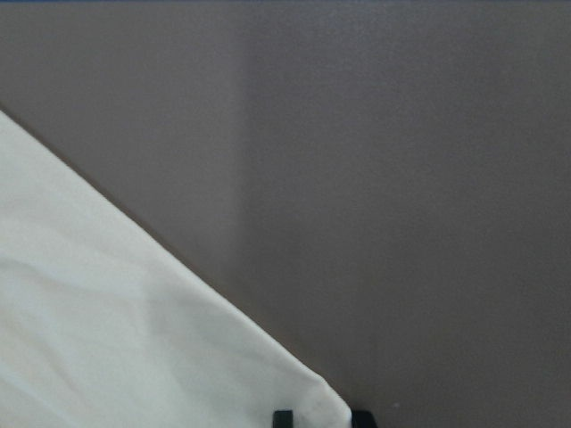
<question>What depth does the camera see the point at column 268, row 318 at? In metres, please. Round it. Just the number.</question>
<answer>0.16</answer>
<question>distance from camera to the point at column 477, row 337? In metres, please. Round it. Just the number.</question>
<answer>0.15</answer>
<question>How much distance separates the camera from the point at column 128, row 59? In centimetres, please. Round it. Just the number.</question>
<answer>16</answer>
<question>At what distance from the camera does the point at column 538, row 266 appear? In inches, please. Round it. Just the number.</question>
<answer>6</answer>
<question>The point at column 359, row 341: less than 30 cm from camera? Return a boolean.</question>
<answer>true</answer>
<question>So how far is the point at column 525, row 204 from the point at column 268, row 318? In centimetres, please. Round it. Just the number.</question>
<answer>10</answer>
